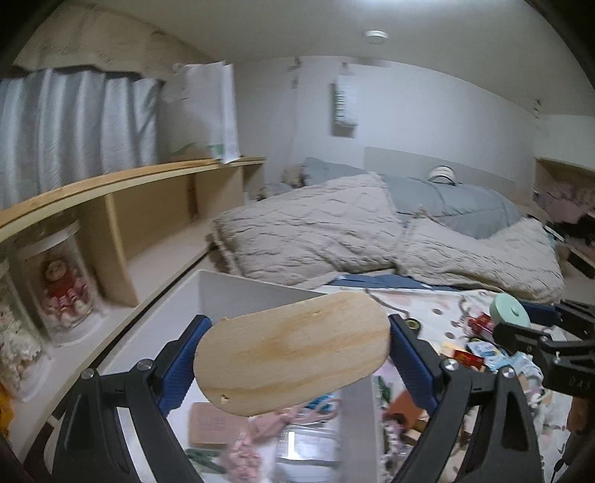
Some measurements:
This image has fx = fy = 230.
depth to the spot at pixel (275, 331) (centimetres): 9
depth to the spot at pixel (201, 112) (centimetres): 61
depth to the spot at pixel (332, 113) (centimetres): 105
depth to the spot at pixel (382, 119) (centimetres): 102
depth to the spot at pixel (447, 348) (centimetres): 32
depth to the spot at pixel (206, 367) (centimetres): 8
